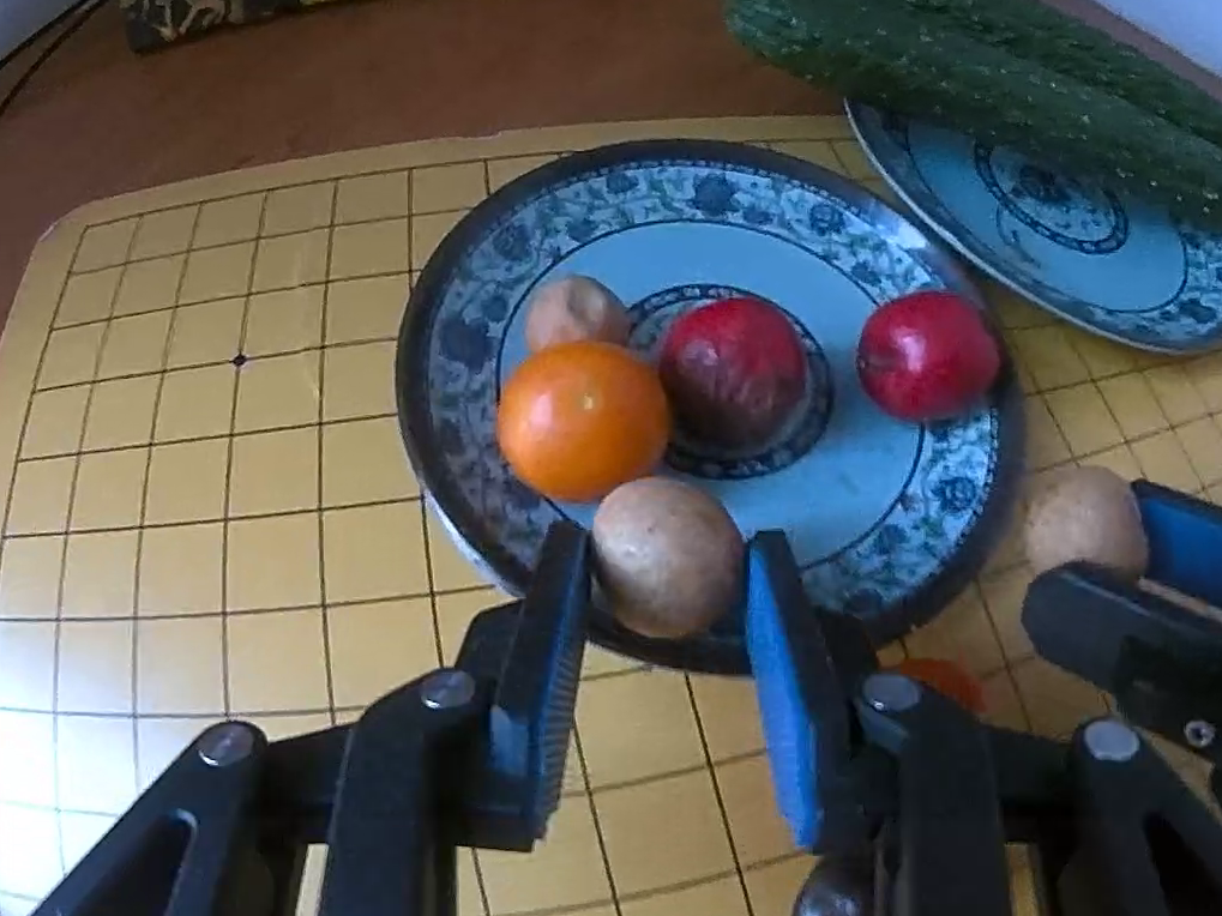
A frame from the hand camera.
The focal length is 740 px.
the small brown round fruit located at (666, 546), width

About 2.3 cm

